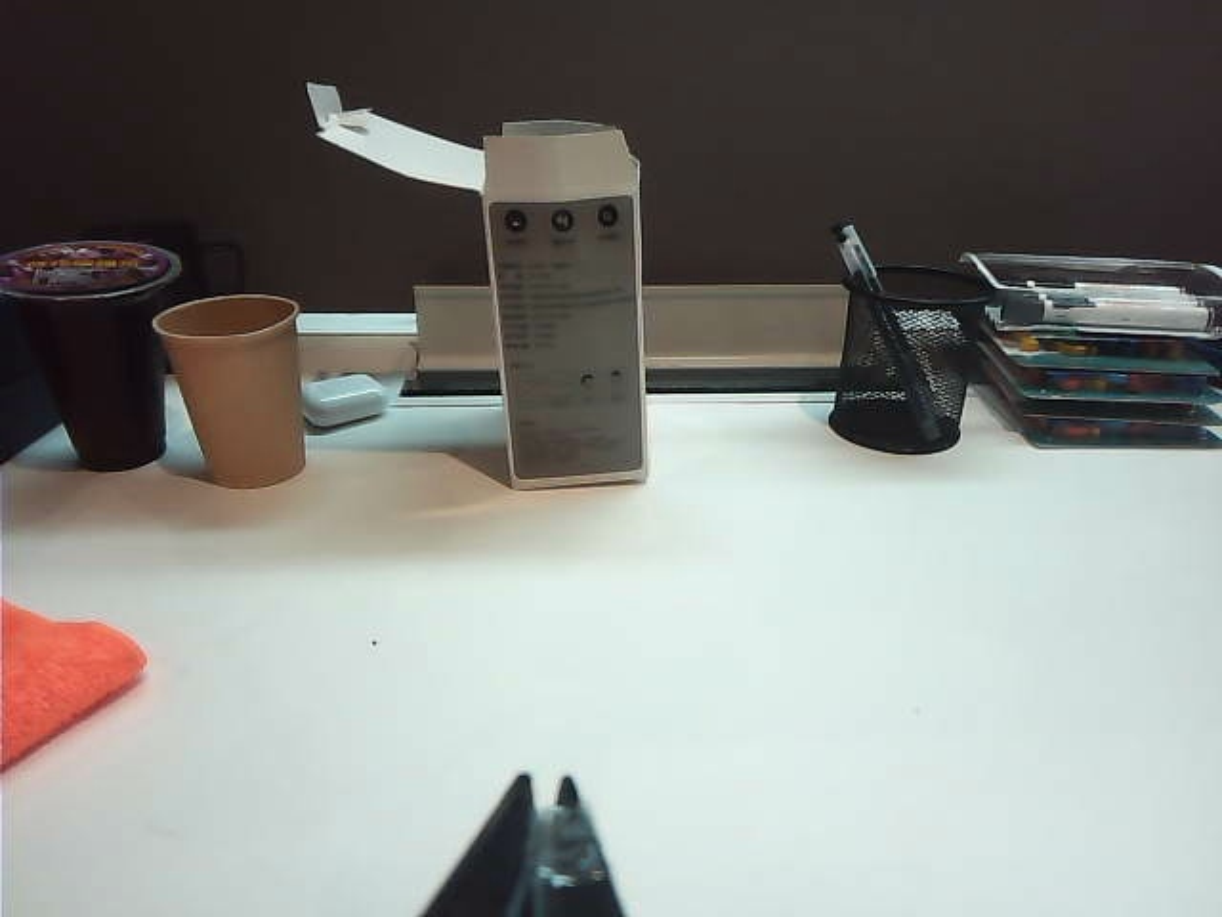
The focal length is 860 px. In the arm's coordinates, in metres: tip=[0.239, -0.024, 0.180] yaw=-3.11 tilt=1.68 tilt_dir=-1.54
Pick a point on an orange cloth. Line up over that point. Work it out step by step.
Orange cloth: pixel (58, 669)
Going straight down, the gripper lands: below the image
Offset right in the image ≈ -0.210 m
Offset up in the image ≈ 0.198 m
Image right, in the arm's axes = (cos(yaw), sin(yaw)) = (cos(-3.11), sin(-3.11)) = (-1.000, -0.032)
Image up, in the arm's axes = (-sin(yaw), cos(yaw)) = (0.032, -1.000)
Move = offset right * image right + offset up * image up = -0.210 * (-1.000, -0.032) + 0.198 * (0.032, -1.000) = (0.216, -0.191) m
Goal = tip + move = (0.239, -0.024) + (0.216, -0.191) = (0.455, -0.215) m
Length of the move = sqrt(0.216^2 + (-0.191)^2) = 0.288 m
Lined up before the move (within 0.02 m)? 0.288 >= 0.02, so no
